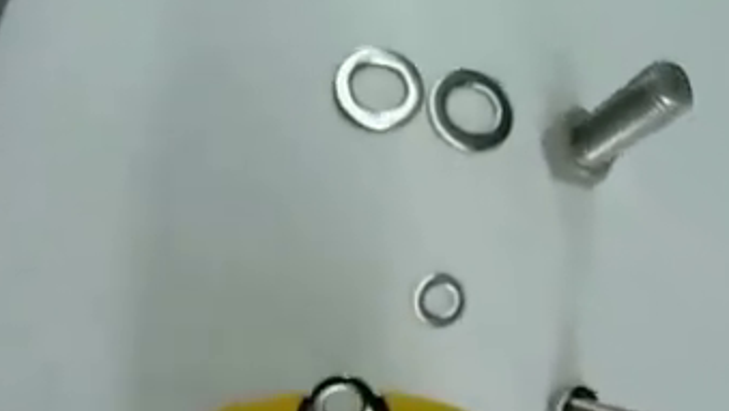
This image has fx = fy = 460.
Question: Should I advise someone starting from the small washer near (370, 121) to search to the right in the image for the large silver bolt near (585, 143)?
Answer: yes

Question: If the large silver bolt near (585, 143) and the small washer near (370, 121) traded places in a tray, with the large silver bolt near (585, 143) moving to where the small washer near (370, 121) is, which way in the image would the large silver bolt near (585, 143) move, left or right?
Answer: left

